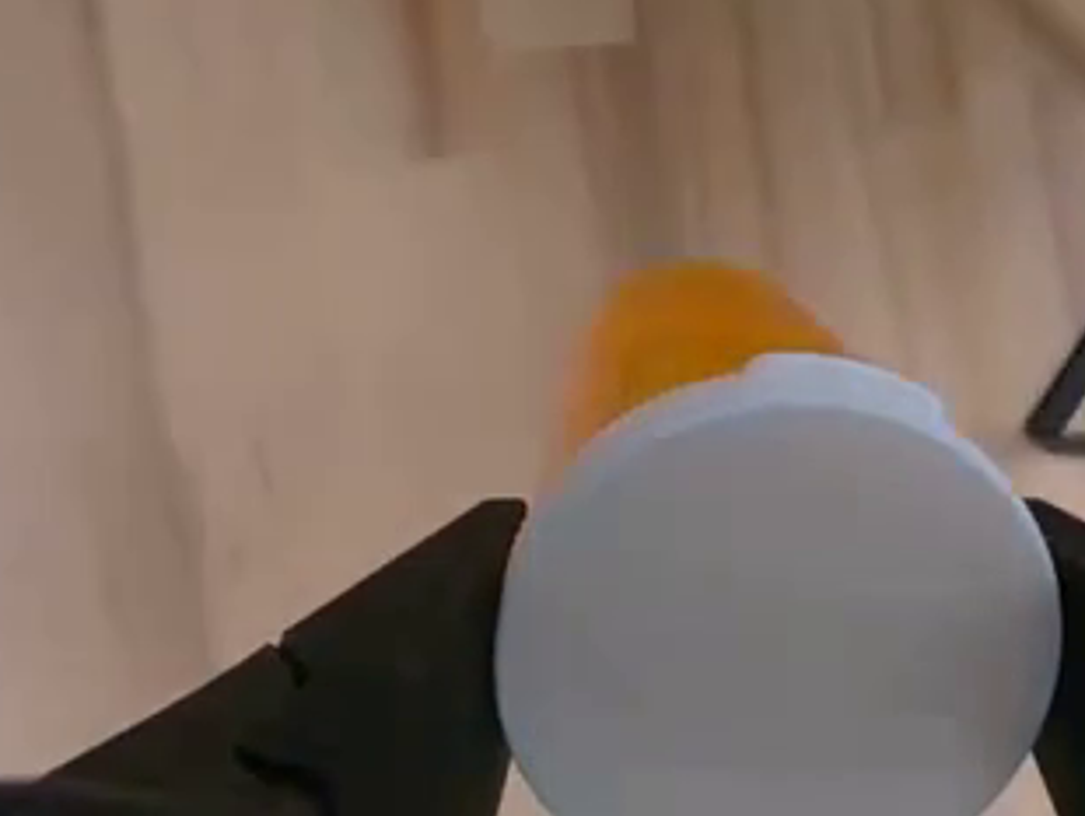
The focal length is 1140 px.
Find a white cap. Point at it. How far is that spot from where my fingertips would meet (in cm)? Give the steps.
Where the fingertips would meet: pixel (777, 533), depth ≈ 10.9 cm
White cap: pixel (782, 632), depth ≈ 8.1 cm
Ahead = object depth − fingertip depth = 8.1 − 10.9 = -2.8 cm
Right of the fingertips ≈ -0.2 cm
Down from the fingertips ≈ 0.2 cm
Straight-line distance = √(ahead² + right² + down²) = √((-2.8)² + (-0.2)² + 0.2²) = 2.8 cm
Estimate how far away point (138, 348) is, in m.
0.278
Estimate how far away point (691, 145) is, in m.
0.316
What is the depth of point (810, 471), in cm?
7.9
